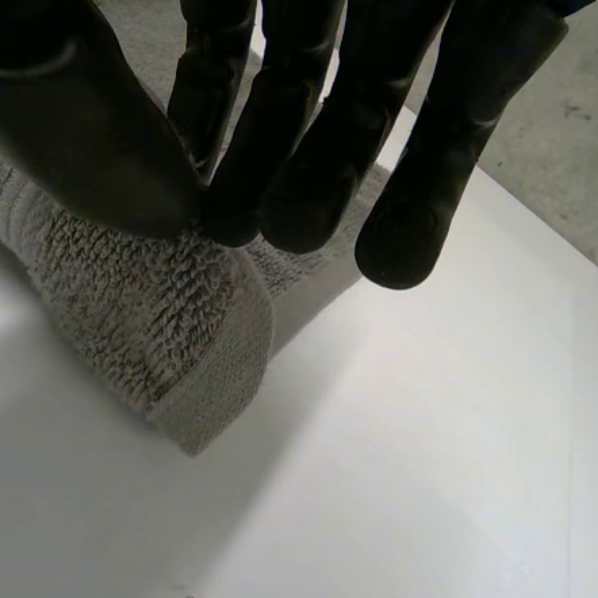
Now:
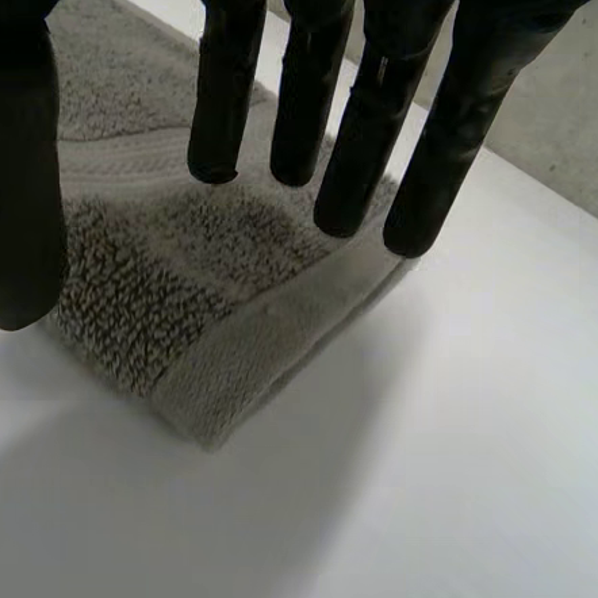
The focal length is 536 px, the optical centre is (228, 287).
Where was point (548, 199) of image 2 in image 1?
[492, 191]
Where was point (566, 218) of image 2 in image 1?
[504, 209]
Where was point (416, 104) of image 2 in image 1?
hidden
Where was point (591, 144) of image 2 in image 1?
[533, 146]
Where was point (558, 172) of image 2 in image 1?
[504, 168]
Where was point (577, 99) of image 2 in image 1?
[526, 106]
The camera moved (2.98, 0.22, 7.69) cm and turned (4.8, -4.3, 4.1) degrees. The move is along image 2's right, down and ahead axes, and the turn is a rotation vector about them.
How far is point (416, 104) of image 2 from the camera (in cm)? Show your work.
Match in image 1: hidden, so can't triangulate
Depth ≈ 59.1 cm
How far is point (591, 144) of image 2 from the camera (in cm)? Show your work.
Match in image 1: (533, 146)
Lens distortion: too large to triangulate
Depth ≈ 52.3 cm
